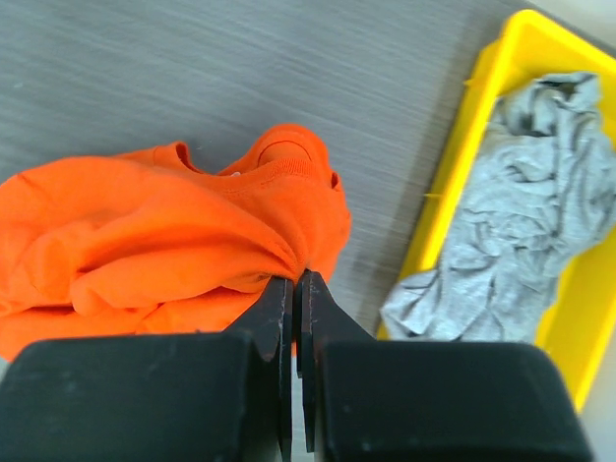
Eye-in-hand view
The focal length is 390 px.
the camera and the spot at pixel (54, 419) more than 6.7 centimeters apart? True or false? false
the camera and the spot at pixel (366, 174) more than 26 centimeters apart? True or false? true
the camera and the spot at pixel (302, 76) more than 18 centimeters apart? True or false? true
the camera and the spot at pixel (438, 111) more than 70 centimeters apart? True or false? false
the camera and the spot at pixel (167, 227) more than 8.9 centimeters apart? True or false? true
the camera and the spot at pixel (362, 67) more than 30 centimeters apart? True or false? true
